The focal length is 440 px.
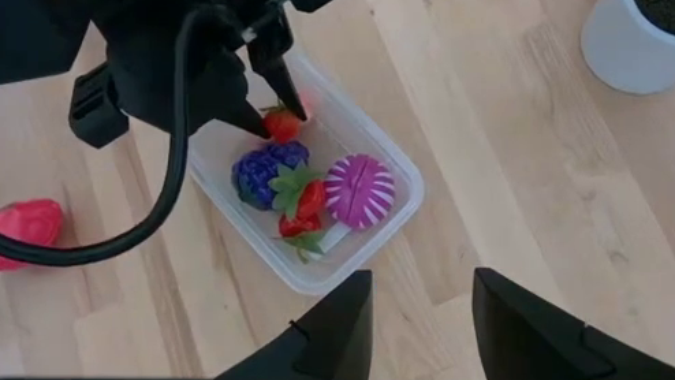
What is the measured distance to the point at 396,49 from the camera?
387 millimetres

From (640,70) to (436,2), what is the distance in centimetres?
17.7

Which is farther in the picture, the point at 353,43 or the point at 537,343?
the point at 353,43

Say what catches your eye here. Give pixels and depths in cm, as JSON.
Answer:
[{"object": "white pot", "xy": [663, 18], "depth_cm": 28.5}]

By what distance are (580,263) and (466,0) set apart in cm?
24.4

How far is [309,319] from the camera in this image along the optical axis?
0.076 m

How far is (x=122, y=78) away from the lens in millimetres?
221

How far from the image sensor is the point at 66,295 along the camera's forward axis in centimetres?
38.2

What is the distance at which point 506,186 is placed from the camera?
13.61 inches

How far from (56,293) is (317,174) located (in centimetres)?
24.6

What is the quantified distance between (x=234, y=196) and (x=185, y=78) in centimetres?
18.6

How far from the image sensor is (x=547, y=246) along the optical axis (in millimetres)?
330

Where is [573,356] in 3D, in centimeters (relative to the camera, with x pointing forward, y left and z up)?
(5.9, -3.4, -2.4)

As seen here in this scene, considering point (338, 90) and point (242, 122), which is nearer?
point (242, 122)

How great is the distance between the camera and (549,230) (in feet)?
1.092

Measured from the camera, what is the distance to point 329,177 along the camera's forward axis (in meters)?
0.326

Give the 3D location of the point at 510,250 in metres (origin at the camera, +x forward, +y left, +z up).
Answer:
(0.334, -0.136, -0.048)

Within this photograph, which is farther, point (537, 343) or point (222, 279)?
point (222, 279)
